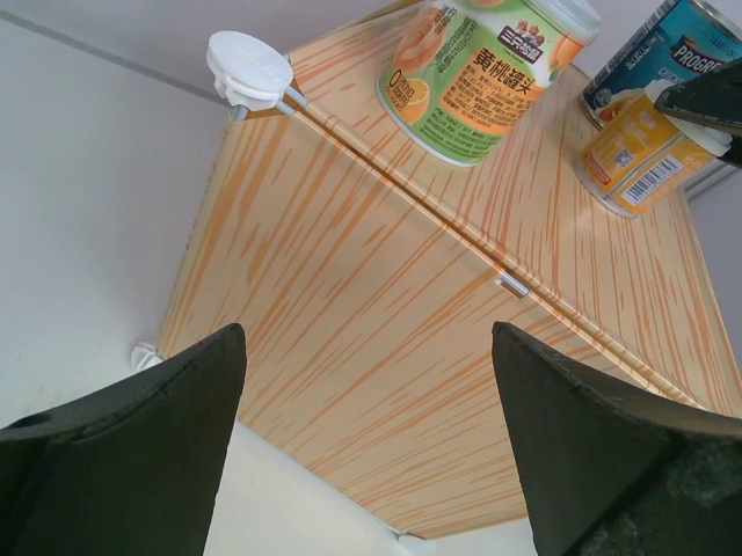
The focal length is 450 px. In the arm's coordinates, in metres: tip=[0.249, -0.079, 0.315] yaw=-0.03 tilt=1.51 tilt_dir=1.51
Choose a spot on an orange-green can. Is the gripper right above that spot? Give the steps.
Orange-green can: at (647, 151)
Spot straight below the gripper: (189, 496)
Offset right in the image ≈ 0.186 m
Offset up in the image ≈ 0.165 m
Image right, in the arm's axes = (cos(yaw), sin(yaw)) = (cos(-0.03), sin(-0.03)) = (1.000, -0.030)
Image up, in the arm's axes = (-sin(yaw), cos(yaw)) = (0.030, 1.000)
Move = offset right × image right + offset up × image up = 0.186 × (1.000, -0.030) + 0.165 × (0.030, 1.000) = (0.191, 0.159) m
Target = tip + move = (0.249, -0.079) + (0.191, 0.159) = (0.440, 0.080) m
Distance to move = √(0.191² + 0.159²) = 0.249 m
Lined up (within 0.02 m)? 0.249 ≥ 0.02, so no
